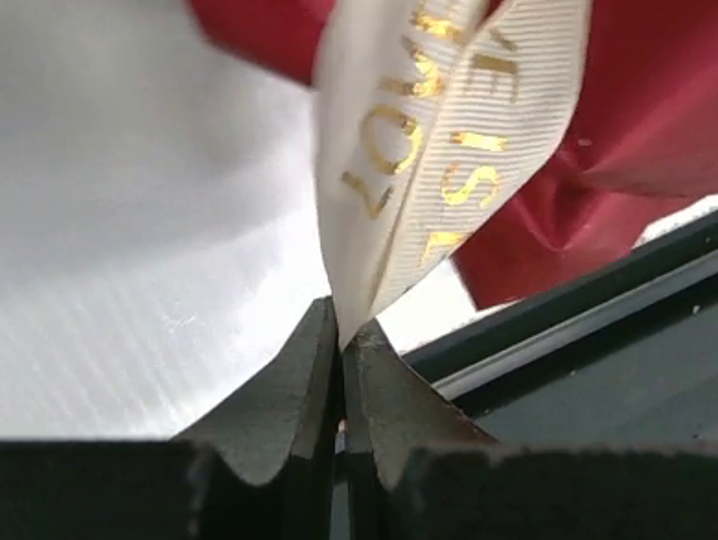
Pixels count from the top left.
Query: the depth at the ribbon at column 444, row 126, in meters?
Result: 0.117m
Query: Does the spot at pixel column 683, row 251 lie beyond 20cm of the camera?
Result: yes
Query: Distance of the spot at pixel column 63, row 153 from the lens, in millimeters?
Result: 156mm
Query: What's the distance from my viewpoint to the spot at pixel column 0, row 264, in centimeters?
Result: 16.5cm
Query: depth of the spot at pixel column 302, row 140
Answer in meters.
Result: 0.173m
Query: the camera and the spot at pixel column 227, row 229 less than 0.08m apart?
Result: no
